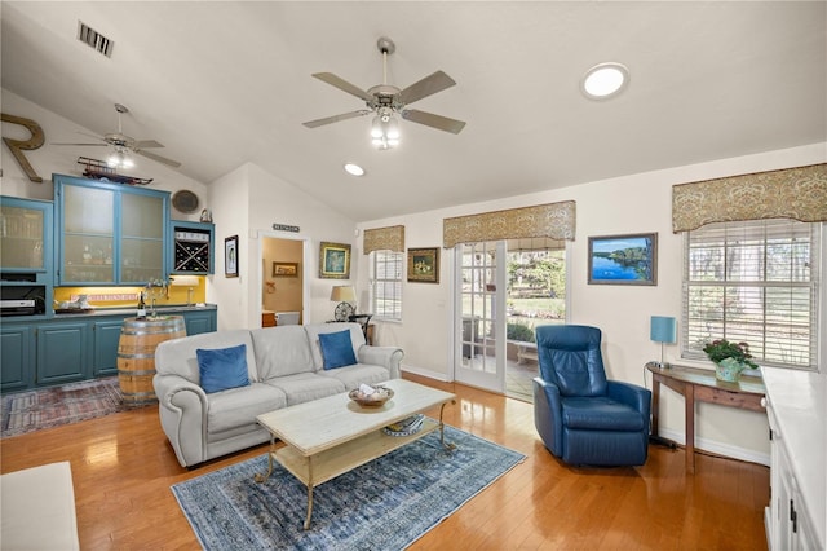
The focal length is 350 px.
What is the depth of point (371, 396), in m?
2.621
